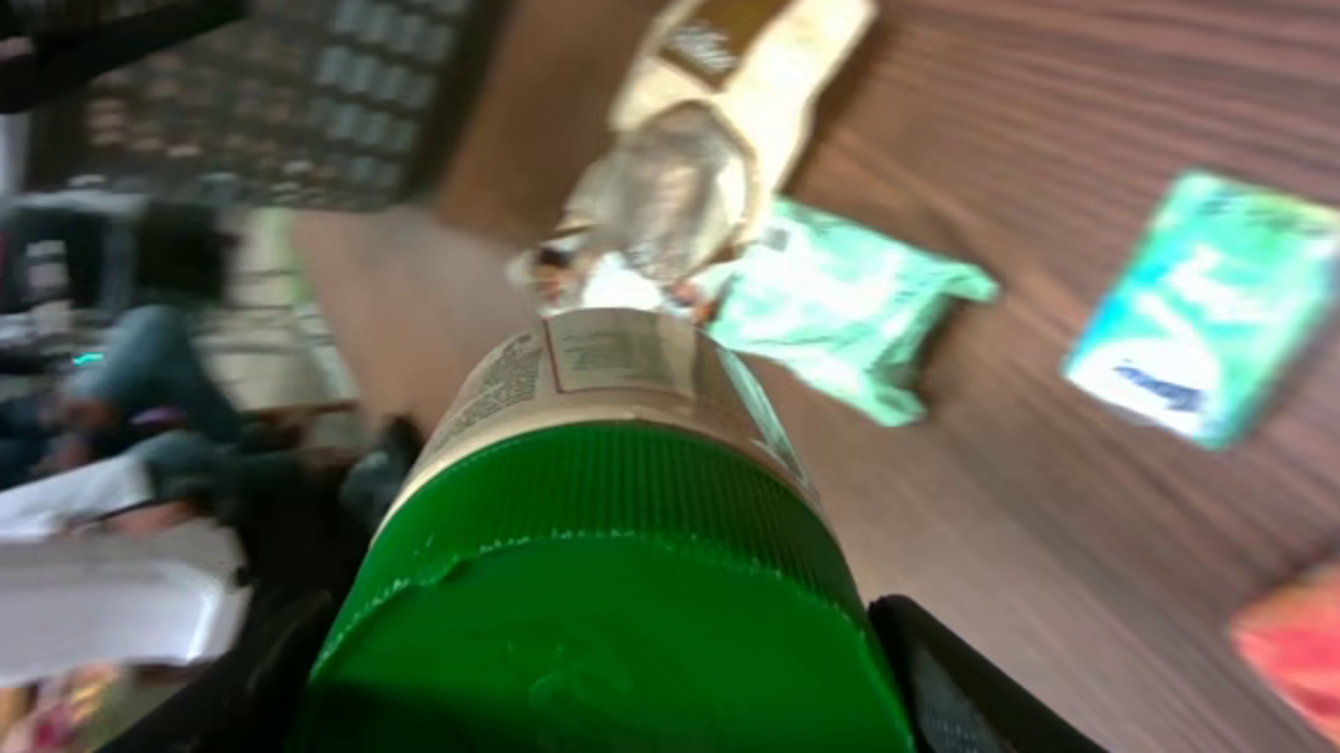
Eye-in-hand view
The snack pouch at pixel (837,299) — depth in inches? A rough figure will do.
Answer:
The camera is 13 inches from the snack pouch at pixel (837,299).
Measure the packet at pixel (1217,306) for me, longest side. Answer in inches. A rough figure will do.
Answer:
Approximately 3 inches.
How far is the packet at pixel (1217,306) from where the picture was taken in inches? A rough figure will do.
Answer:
Close to 9 inches.
